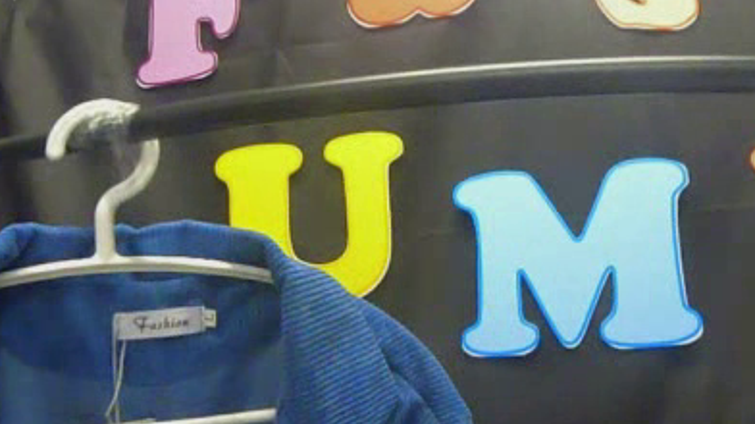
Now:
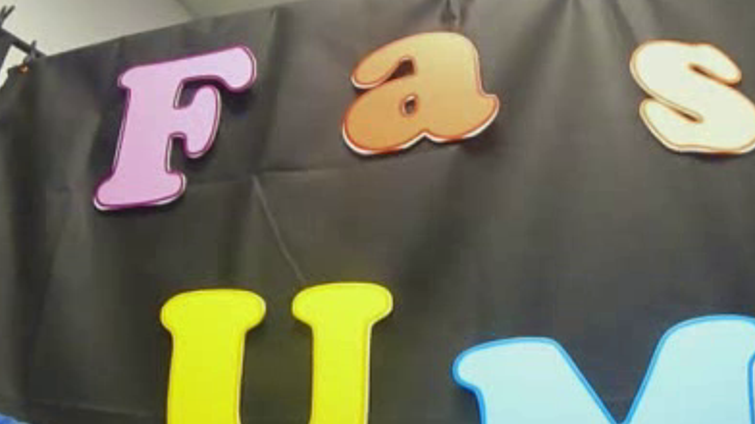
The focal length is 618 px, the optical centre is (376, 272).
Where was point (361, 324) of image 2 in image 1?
[380, 165]
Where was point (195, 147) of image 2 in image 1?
[221, 29]
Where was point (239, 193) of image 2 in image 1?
[266, 64]
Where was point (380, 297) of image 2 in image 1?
[393, 143]
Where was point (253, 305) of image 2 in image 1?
[291, 154]
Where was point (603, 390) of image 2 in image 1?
[565, 212]
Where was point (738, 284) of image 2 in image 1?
[669, 134]
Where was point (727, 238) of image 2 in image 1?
[661, 97]
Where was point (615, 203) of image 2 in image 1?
[573, 69]
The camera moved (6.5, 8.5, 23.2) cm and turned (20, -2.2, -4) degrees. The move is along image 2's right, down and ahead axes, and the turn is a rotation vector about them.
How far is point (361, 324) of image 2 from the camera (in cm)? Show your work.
Same point in image 1: (380, 165)
Lens distortion: too large to triangulate
Depth by eye ≈ 75.9 cm
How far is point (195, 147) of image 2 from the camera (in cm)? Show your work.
Same point in image 1: (221, 29)
Lens distortion: too large to triangulate
Depth by eye ≈ 92.8 cm
